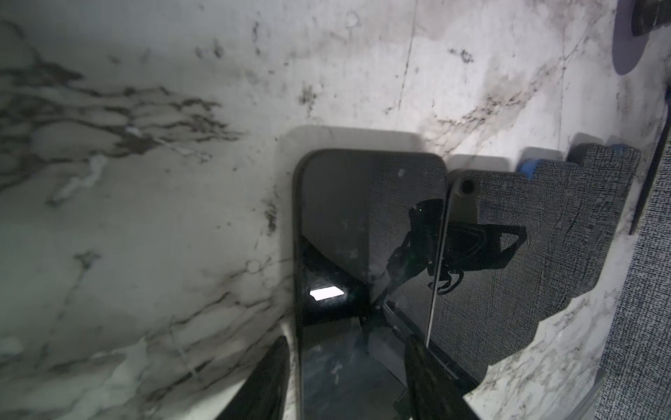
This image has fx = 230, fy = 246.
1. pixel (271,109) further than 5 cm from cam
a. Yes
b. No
a
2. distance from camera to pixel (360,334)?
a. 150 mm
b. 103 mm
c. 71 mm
b
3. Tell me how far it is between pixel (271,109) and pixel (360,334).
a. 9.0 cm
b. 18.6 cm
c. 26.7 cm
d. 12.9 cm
a
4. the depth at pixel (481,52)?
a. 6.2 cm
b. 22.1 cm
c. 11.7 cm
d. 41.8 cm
c
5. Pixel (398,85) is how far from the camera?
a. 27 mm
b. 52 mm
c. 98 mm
c
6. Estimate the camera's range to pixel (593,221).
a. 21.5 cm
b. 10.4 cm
a
